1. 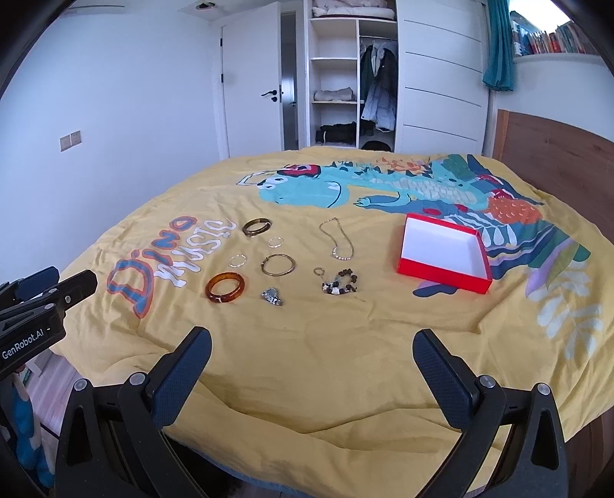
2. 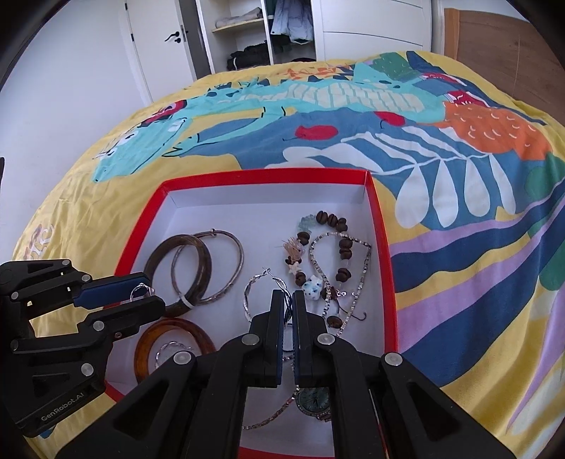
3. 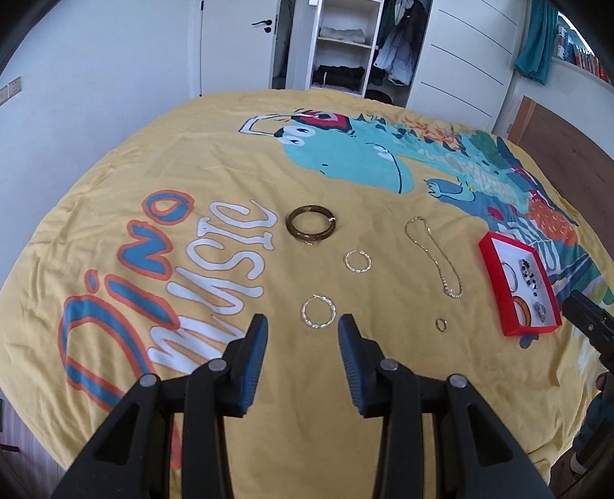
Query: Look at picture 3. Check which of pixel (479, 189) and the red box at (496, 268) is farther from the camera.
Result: pixel (479, 189)
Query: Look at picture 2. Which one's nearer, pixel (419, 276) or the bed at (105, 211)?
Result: pixel (419, 276)
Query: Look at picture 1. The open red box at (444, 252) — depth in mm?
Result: 501
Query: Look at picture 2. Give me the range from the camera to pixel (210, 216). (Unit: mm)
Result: 206
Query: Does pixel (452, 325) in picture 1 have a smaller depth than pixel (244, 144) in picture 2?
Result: No
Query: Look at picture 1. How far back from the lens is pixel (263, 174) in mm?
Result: 999
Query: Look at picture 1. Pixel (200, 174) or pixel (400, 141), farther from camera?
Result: pixel (400, 141)
